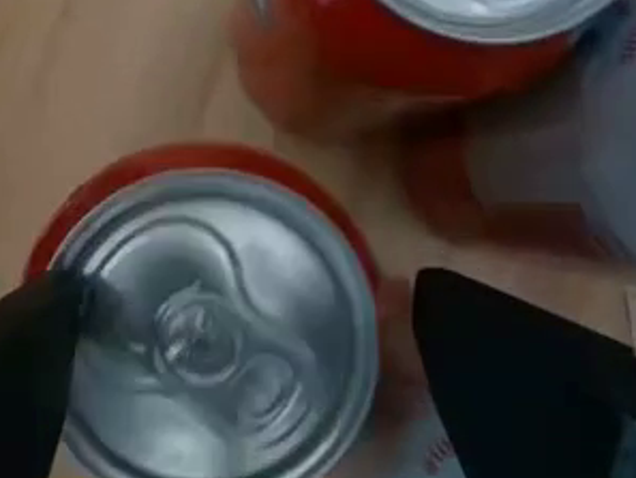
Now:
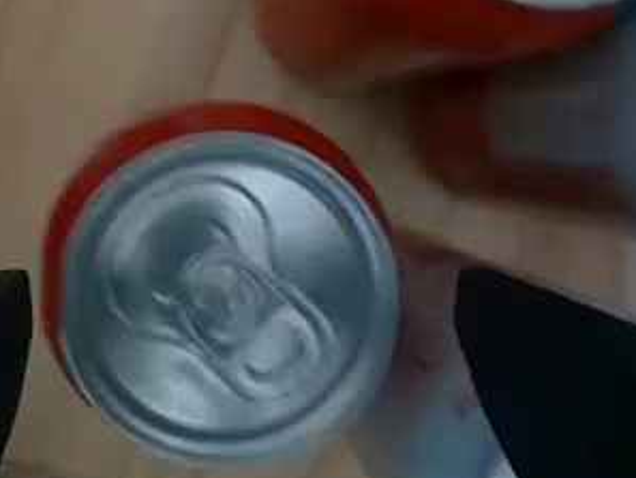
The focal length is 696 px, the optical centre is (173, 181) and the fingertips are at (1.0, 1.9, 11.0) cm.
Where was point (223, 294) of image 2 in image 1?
[202, 337]
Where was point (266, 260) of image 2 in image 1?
[244, 302]
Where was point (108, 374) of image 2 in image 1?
[90, 429]
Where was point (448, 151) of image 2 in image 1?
[437, 197]
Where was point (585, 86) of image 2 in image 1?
[553, 125]
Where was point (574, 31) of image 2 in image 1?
[528, 68]
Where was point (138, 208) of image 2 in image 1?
[109, 250]
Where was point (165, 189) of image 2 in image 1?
[135, 231]
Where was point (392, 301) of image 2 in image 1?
[373, 341]
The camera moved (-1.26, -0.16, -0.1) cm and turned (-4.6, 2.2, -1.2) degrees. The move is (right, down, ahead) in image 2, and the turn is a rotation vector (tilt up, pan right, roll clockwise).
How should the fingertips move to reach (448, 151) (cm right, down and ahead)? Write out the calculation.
Same point in image 1: (437, 197)
Lens distortion: small
Corrected for the turn = (437, 197) rotated by (4.6, -2.2, 1.2) degrees = (407, 146)
Shift in x = 407 − 448 = -41 px
Pixels from centre = 407 − 173 = 234 px
Depth = (focal length × move right − pixels from centre × move ahead) ÷ shift = (696 × (-1.26) − 234 × (-0.1)) ÷ (-41) = (-876.96 − (-23.4)) ÷ (-41) = -853.56 ÷ (-41) = 20.8 cm
Right of the camera = (x − centre x) × depth ÷ focal length = (448 − 173) × 20.8 ÷ 696 = 8.2 cm
Down from the camera = (y − centre y) × depth ÷ focal length = (151 − 181) × 20.8 ÷ 696 = -0.9 cm
From the fingertips = (right, down, depth) − fingertips = (8.2, -0.9, 20.8) − (1.0, 1.9, 11.0) = (7.2, -2.8, 9.8) cm
Between the fingers? no
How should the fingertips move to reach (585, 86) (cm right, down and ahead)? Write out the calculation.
Same point in image 1: (553, 125)
Lens distortion: small
Corrected for the turn = (553, 125) rotated by (4.6, -2.2, 1.2) degrees = (524, 78)
Shift in x = 524 − 585 = -61 px
Pixels from centre = 524 − 173 = 351 px
Depth = (focal length × move right − pixels from centre × move ahead) ÷ shift = (696 × (-1.26) − 351 × (-0.1)) ÷ (-61) = (-876.96 − (-35.1)) ÷ (-61) = -841.86 ÷ (-61) = 13.8 cm
Right of the camera = (x − centre x) × depth ÷ focal length = (585 − 173) × 13.8 ÷ 696 = 8.2 cm
Down from the camera = (y − centre y) × depth ÷ focal length = (86 − 181) × 13.8 ÷ 696 = -1.9 cm
From the fingertips = (right, down, depth) − fingertips = (8.2, -1.9, 13.8) − (1.0, 1.9, 11.0) = (7.2, -3.8, 2.8) cm
Between the fingers? no
